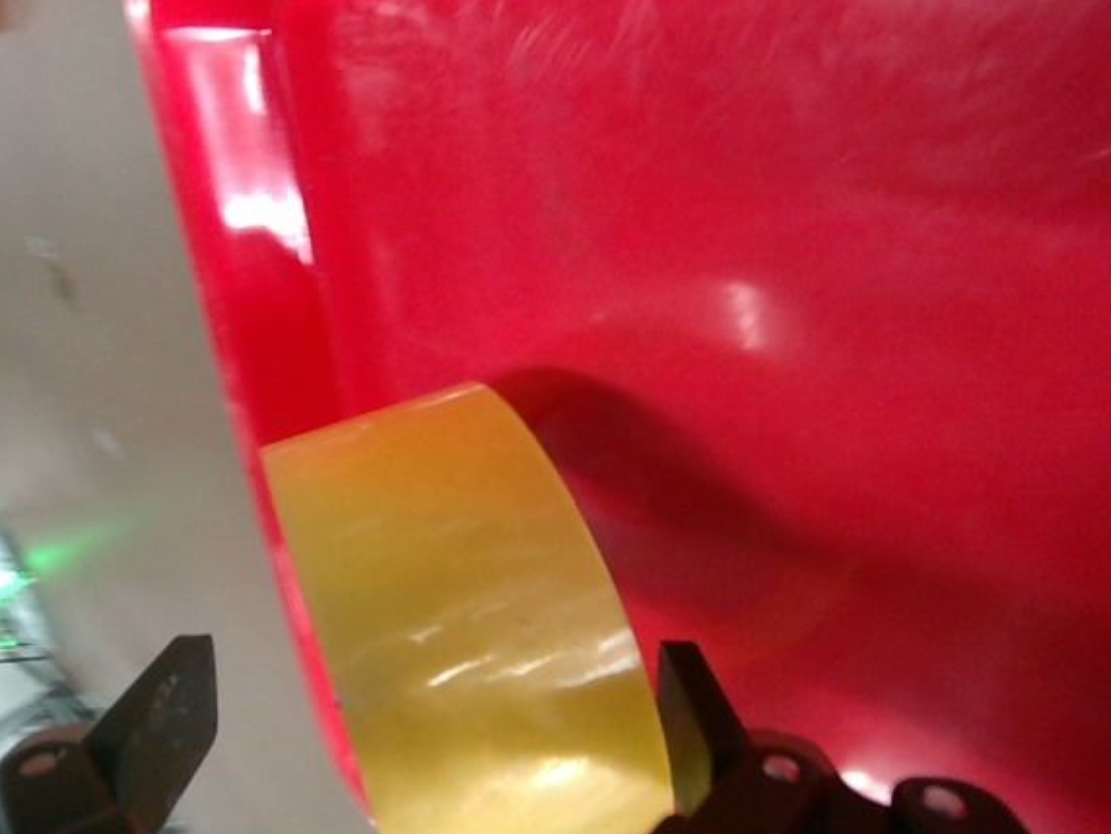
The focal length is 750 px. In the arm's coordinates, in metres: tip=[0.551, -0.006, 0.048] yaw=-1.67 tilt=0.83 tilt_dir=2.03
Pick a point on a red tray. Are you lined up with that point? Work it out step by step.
Red tray: pixel (744, 207)
Where the gripper would land if lowered vertically: (578, 544)
Offset right in the image ≈ 0.031 m
Offset up in the image ≈ 0.096 m
Image right, in the arm's axes = (cos(yaw), sin(yaw)) = (cos(-1.67), sin(-1.67)) = (-0.099, -0.995)
Image up, in the arm's axes = (-sin(yaw), cos(yaw)) = (0.995, -0.099)
Move = offset right * image right + offset up * image up = 0.031 * (-0.099, -0.995) + 0.096 * (0.995, -0.099) = (0.092, -0.040) m
New position = tip + move = (0.551, -0.006) + (0.092, -0.040) = (0.643, -0.046) m
Length of the move = sqrt(0.092^2 + (-0.040)^2) = 0.100 m
Lined up (within 0.02 m)? 0.100 >= 0.02, so no
